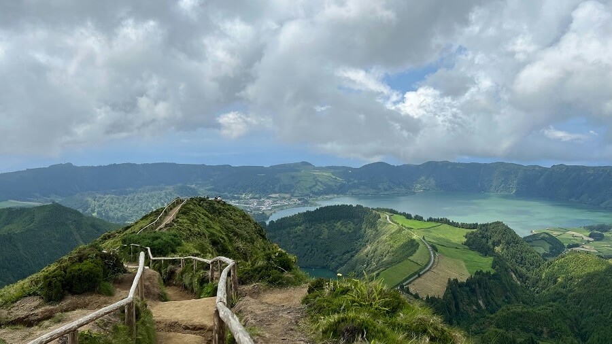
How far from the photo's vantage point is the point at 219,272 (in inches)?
587

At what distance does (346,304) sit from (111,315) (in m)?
5.87

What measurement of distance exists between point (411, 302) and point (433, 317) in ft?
5.30

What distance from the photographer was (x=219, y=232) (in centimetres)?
4519

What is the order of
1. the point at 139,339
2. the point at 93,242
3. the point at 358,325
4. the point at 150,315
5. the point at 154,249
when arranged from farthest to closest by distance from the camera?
1. the point at 93,242
2. the point at 154,249
3. the point at 150,315
4. the point at 139,339
5. the point at 358,325

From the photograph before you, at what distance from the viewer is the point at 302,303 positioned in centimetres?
1041

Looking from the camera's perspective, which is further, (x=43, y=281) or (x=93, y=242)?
(x=93, y=242)

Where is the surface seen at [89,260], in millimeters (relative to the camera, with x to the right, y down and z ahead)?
(-9635, 3918, 15047)

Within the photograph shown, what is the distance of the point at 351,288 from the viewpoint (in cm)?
998

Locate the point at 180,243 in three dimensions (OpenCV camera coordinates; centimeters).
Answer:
(-1032, 590, 2783)

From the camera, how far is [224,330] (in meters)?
6.71

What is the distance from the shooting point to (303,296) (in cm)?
1162

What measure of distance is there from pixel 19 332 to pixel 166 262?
12.8m

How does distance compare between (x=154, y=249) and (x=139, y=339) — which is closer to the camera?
(x=139, y=339)

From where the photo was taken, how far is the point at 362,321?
734 cm

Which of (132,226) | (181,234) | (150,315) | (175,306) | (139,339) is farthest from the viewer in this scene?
(132,226)

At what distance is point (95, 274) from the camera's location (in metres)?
14.1

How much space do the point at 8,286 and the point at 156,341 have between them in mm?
21858

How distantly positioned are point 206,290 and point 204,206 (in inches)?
1980

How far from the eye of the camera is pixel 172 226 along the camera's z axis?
1533 inches

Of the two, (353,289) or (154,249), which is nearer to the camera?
(353,289)

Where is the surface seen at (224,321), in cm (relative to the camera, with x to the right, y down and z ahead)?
(-153, 279, 633)

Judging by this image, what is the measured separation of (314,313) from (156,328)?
5.45m
